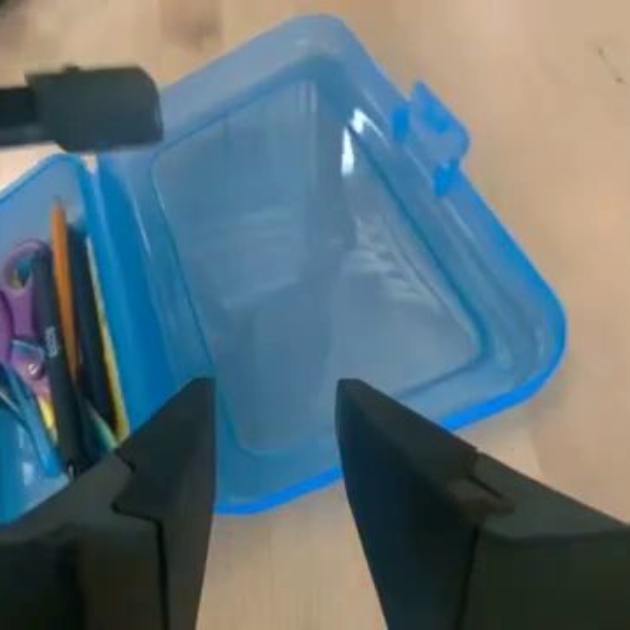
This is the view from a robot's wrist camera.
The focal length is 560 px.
Tell me which way, left or right, the TCP should go for the lid seen at <310, 259>.
A: right
B: left
A
Along the direction of approach, how far does the lid seen at <310, 259> lie ahead of the tips?
A: 34 mm
B: 89 mm
C: 145 mm
D: 55 mm
C
